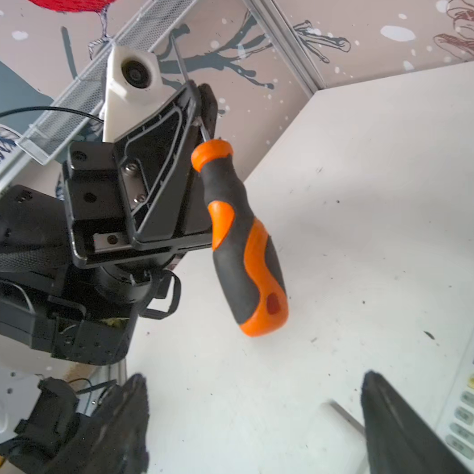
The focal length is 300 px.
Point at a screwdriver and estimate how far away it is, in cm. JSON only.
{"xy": [244, 251], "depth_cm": 11.2}
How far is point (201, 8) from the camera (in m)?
0.661
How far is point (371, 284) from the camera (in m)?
0.321
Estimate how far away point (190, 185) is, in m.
0.164
